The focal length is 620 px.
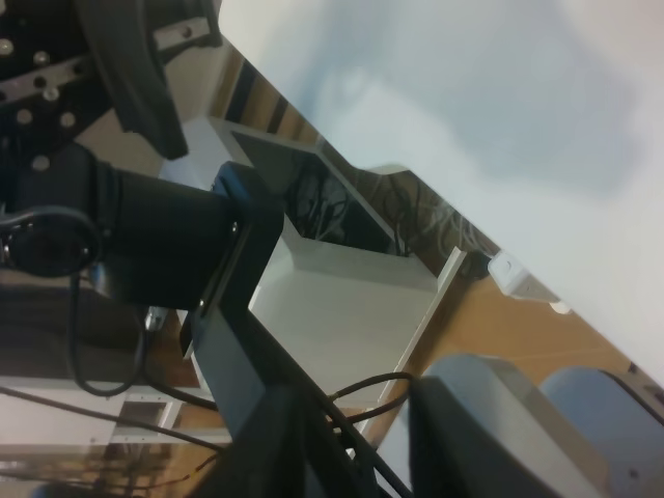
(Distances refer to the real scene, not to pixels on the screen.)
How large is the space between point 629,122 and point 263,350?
0.278 meters

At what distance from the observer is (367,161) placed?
1.298 ft

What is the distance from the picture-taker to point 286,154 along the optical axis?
6.559ft

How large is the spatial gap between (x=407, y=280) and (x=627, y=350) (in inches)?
41.87

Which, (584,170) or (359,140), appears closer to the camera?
(584,170)

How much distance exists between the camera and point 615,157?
0.833 feet

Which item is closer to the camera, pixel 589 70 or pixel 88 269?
pixel 589 70

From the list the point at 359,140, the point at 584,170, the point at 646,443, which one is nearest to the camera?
the point at 584,170

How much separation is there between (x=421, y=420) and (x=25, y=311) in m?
0.976

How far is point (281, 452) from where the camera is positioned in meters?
0.094

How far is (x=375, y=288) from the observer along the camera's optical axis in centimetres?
121.8

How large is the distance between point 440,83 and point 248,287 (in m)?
0.227

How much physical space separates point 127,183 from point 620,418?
0.449 meters

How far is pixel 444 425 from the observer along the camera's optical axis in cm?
9.6

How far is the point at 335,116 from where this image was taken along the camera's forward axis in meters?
0.438

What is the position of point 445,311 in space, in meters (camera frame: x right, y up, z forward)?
(0.254, -0.129, 1.370)

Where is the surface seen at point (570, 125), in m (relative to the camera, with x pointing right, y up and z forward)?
(0.105, 0.056, 0.275)

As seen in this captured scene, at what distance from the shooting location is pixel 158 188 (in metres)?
0.471

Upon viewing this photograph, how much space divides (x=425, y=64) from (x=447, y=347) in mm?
1055

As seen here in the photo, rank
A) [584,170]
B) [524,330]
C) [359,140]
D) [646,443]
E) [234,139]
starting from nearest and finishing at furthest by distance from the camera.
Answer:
[584,170] < [359,140] < [646,443] < [524,330] < [234,139]

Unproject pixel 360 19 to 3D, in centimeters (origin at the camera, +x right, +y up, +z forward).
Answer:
(2.1, 16.1, 43.4)

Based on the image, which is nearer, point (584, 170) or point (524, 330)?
point (584, 170)

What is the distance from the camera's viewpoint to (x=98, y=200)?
43.4 centimetres
